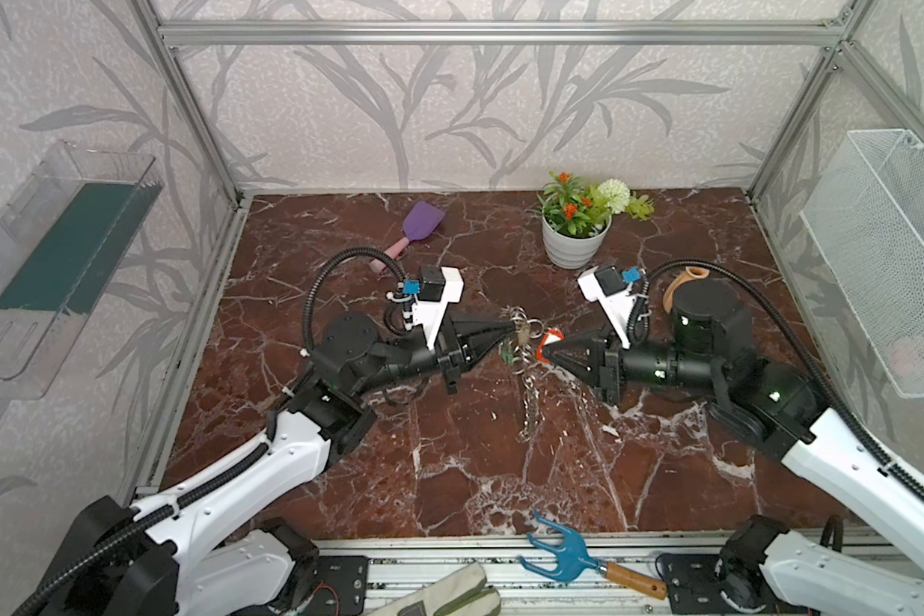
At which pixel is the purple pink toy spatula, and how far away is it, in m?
(422, 219), 1.175 m
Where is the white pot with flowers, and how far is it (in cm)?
(575, 219), 99.3 cm
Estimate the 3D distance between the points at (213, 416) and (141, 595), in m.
0.549
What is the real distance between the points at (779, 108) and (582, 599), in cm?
96.0
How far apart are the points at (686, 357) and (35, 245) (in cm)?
81.2
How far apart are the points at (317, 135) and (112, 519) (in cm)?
84.9
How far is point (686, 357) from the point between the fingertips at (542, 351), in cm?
16.5
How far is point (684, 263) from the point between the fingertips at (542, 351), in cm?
19.3
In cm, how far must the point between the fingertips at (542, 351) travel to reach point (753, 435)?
23.9
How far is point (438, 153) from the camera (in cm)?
120.1
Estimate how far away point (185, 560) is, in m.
0.434
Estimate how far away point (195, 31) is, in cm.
94.5
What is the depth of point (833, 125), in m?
1.028
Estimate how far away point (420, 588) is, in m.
0.755
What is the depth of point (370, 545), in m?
0.803
